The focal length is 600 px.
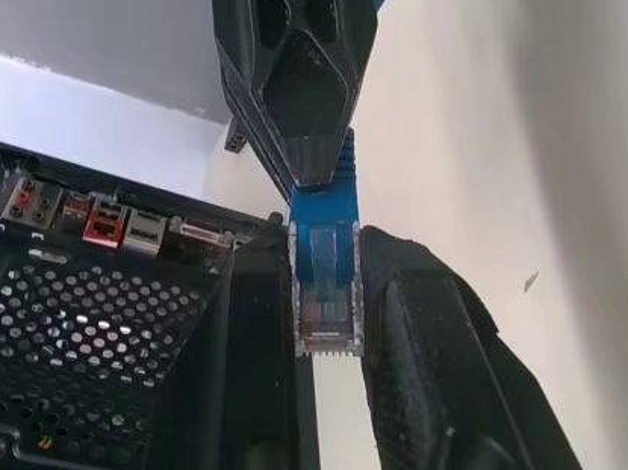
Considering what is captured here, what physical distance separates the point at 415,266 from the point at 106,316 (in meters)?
0.228

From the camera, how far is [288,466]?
0.061 metres

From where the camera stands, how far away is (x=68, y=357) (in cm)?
25.8

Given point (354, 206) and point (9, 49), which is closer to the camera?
point (354, 206)

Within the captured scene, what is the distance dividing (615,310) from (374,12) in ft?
0.308

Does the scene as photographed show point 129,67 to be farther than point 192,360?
Yes

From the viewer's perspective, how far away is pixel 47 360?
9.83 inches

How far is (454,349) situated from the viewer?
0.069 meters

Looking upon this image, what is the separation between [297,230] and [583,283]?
0.093m

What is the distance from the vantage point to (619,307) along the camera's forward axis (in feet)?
0.469

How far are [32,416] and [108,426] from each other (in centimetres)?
3.0

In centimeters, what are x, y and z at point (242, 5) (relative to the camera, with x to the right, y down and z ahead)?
(-1.1, -3.7, 9.2)

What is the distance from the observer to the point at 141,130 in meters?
0.801

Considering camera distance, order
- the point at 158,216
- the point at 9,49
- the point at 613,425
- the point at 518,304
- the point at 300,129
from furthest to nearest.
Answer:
the point at 9,49 > the point at 158,216 > the point at 518,304 > the point at 613,425 > the point at 300,129

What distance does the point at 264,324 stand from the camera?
0.072 m

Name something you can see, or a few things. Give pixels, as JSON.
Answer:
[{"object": "cable", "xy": [323, 262]}]

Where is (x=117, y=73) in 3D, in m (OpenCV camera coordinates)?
(-0.268, -0.221, 0.783)

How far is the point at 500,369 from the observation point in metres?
0.068
